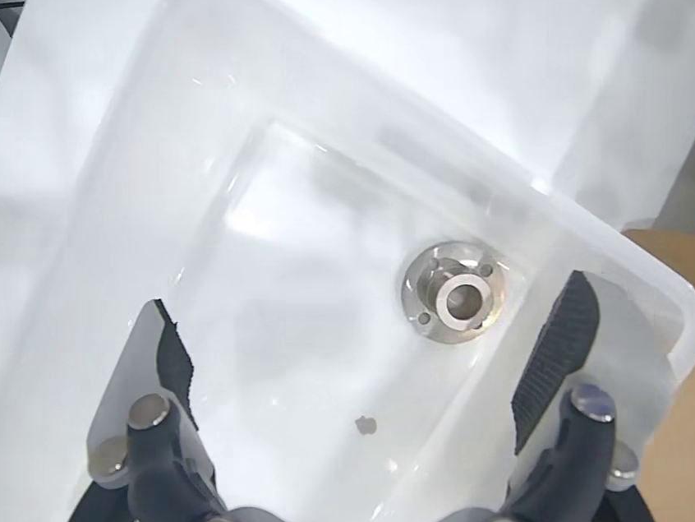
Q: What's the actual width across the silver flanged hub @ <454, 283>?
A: 6.1 cm
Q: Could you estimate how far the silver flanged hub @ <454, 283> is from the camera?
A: 22.4 cm
